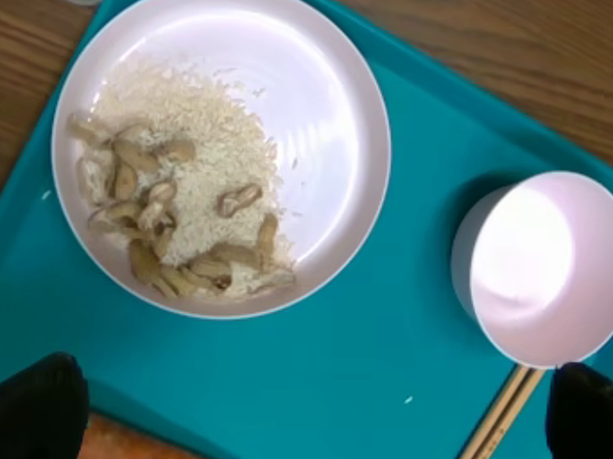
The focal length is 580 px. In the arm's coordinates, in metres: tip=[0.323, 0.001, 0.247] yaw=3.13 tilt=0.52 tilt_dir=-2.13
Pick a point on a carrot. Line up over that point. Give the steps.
Carrot: pixel (128, 456)
Spot straight below the gripper: (196, 231)
Offset right in the image ≈ -0.036 m
Offset up in the image ≈ -0.119 m
Image right, in the arm's axes = (cos(yaw), sin(yaw)) = (cos(3.13), sin(3.13)) = (-1.000, 0.012)
Image up, in the arm's axes = (-sin(yaw), cos(yaw)) = (-0.012, -1.000)
Move = offset right × image right + offset up × image up = -0.036 × (-1.000, 0.012) + (-0.119) × (-0.012, -1.000) = (0.037, 0.119) m
New position = tip + move = (0.323, 0.001) + (0.037, 0.119) = (0.360, 0.120) m
Distance to move = √(0.037² + 0.119²) = 0.125 m
Lined up before moving (within 0.02 m)? 0.125 ≥ 0.02, so no
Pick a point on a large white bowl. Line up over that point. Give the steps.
Large white bowl: pixel (235, 27)
Spot straight below the gripper: (196, 231)
Offset right in the image ≈ 0.022 m
Offset up in the image ≈ 0.114 m
Image right, in the arm's axes = (cos(yaw), sin(yaw)) = (cos(3.13), sin(3.13)) = (-1.000, 0.012)
Image up, in the arm's axes = (-sin(yaw), cos(yaw)) = (-0.012, -1.000)
Move = offset right × image right + offset up × image up = 0.022 × (-1.000, 0.012) + 0.114 × (-0.012, -1.000) = (-0.023, -0.114) m
New position = tip + move = (0.323, 0.001) + (-0.023, -0.114) = (0.300, -0.113) m
Distance to move = √((-0.023)² + (-0.114)²) = 0.116 m
Lined up before moving (within 0.02 m)? 0.116 ≥ 0.02, so no
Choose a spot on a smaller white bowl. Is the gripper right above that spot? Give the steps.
Smaller white bowl: pixel (545, 239)
Spot straight below the gripper: (196, 231)
Offset right in the image ≈ 0.233 m
Offset up in the image ≈ -0.011 m
Image right, in the arm's axes = (cos(yaw), sin(yaw)) = (cos(3.13), sin(3.13)) = (-1.000, 0.012)
Image up, in the arm's axes = (-sin(yaw), cos(yaw)) = (-0.012, -1.000)
Move = offset right × image right + offset up × image up = 0.233 × (-1.000, 0.012) + (-0.011) × (-0.012, -1.000) = (-0.233, 0.014) m
New position = tip + move = (0.323, 0.001) + (-0.233, 0.014) = (0.090, 0.015) m
Distance to move = √((-0.233)² + 0.014²) = 0.233 m
Lined up (within 0.02 m)? 0.233 ≥ 0.02, so no
